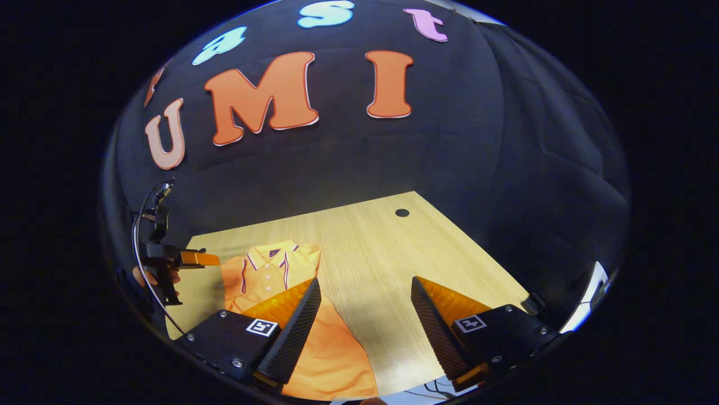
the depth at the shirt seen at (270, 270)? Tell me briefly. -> Its depth is about 41.9cm.
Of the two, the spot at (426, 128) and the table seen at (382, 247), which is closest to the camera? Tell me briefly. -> The table seen at (382, 247) is in front.
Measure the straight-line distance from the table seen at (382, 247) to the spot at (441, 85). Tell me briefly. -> ~68.6cm
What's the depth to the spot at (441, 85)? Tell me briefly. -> Maybe 47.1cm.
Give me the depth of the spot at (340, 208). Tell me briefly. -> Depth: 70.7cm.
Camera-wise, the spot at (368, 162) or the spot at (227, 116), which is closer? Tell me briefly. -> The spot at (227, 116) is closer to the camera.
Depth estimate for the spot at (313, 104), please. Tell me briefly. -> 43.7cm.
